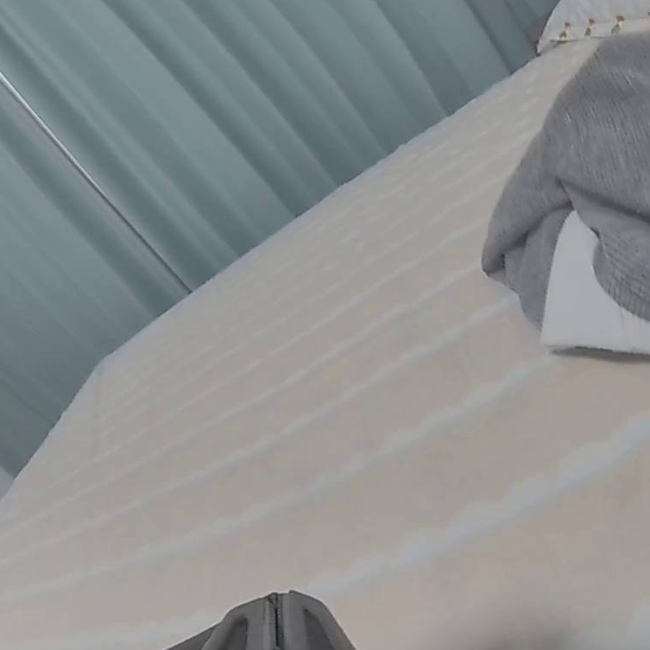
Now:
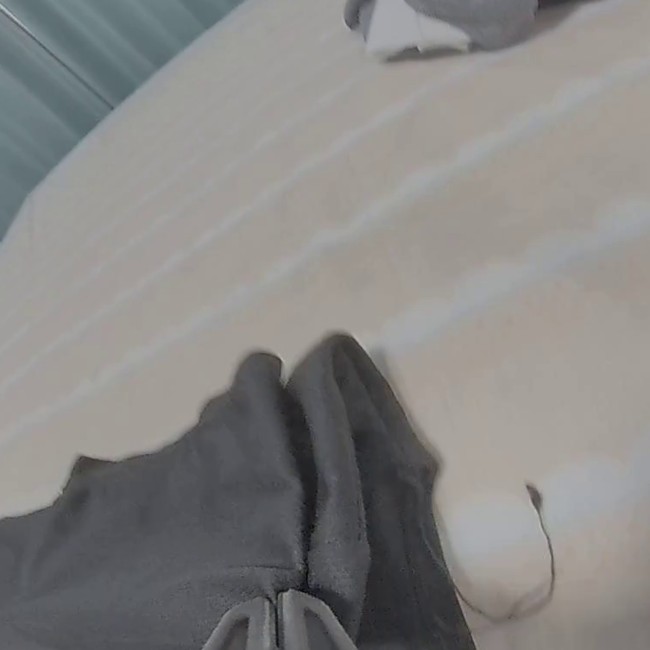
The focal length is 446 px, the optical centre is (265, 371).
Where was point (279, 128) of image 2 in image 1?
[416, 422]
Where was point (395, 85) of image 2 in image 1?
[587, 402]
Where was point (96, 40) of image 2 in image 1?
[180, 218]
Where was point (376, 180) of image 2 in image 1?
[592, 597]
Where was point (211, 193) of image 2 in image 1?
[328, 502]
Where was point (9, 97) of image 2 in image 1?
[91, 263]
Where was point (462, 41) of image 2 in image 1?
out of view
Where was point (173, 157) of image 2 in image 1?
[266, 401]
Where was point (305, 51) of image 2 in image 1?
[428, 293]
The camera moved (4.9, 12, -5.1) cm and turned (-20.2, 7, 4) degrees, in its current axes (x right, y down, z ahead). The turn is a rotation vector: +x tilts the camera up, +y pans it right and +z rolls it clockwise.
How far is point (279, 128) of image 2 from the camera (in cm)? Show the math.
In image 1: (416, 422)
Lens distortion: too large to triangulate
Estimated depth ≈ 32.3 cm
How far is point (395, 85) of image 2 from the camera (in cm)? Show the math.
In image 1: (587, 402)
Lens distortion: too large to triangulate
Estimated depth ≈ 25.2 cm
